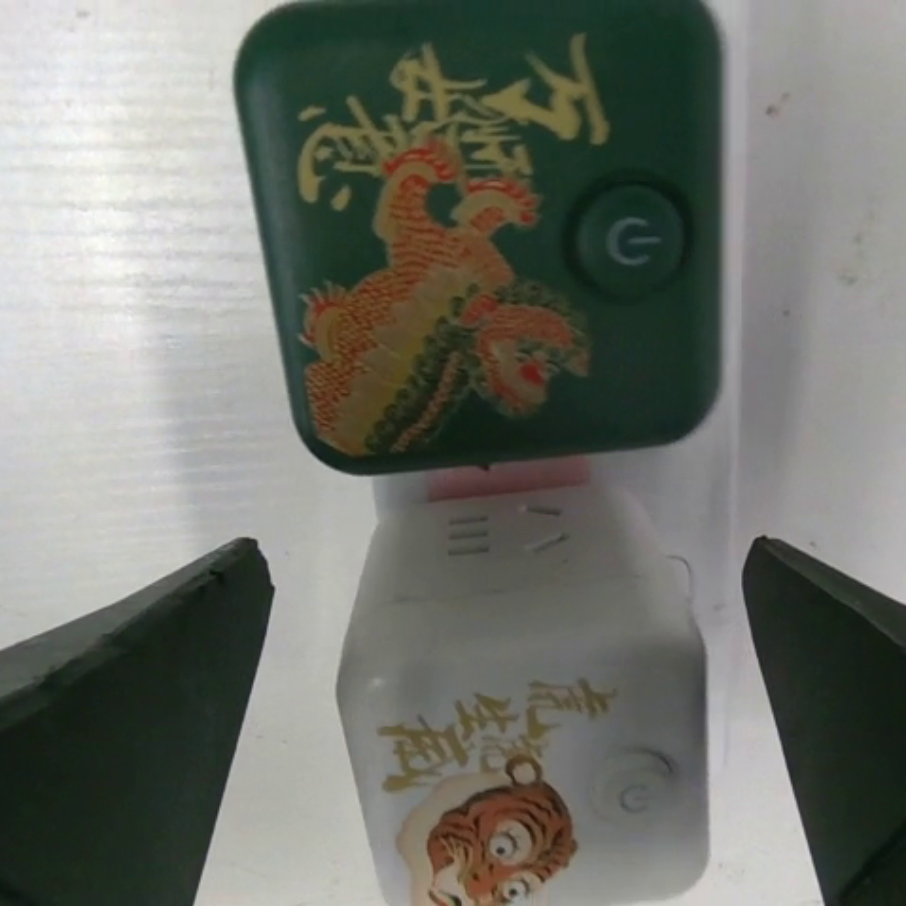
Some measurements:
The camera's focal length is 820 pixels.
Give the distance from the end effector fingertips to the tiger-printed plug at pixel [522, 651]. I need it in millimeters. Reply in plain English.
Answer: The separation between the fingertips and the tiger-printed plug at pixel [522, 651] measures 35 millimeters.
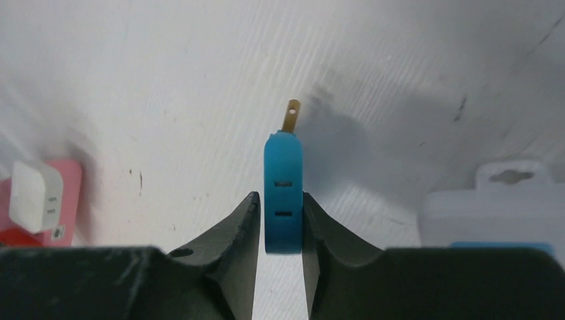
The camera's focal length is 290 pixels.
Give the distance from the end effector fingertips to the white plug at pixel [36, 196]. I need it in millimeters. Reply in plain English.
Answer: The separation between the fingertips and the white plug at pixel [36, 196] measures 262 millimeters.
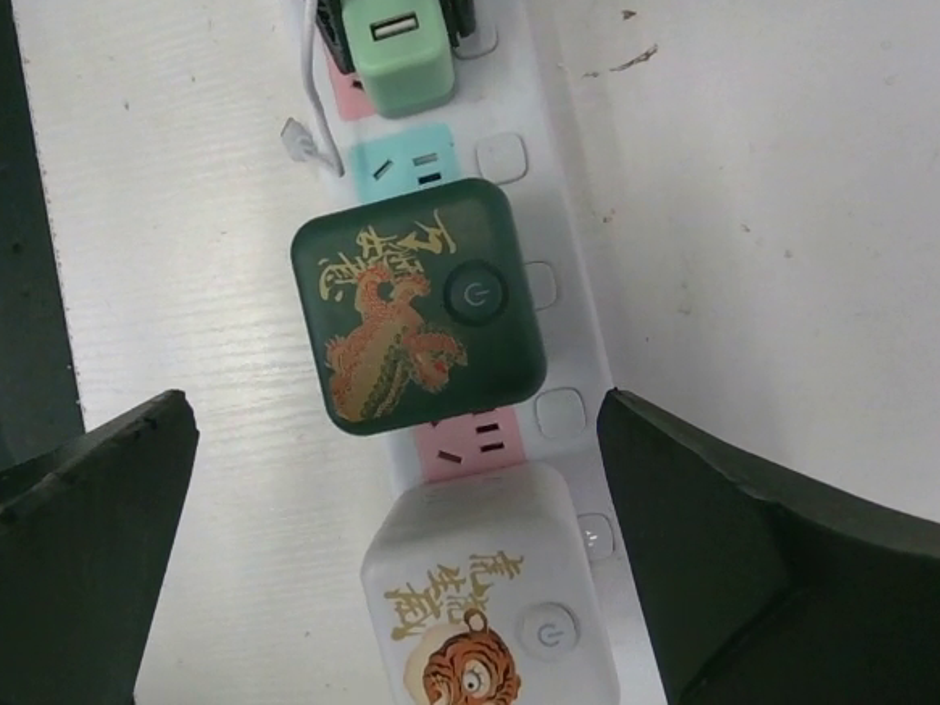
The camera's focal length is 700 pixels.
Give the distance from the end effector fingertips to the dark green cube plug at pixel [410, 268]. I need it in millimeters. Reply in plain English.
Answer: The separation between the fingertips and the dark green cube plug at pixel [410, 268] measures 35 millimeters.
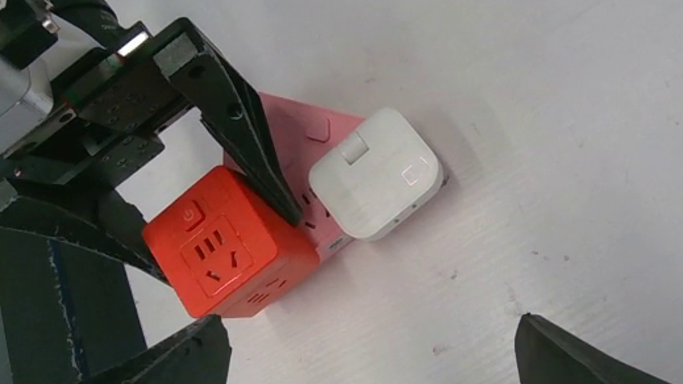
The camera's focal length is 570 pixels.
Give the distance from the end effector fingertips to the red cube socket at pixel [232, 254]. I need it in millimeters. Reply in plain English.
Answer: The separation between the fingertips and the red cube socket at pixel [232, 254] measures 152 millimeters.
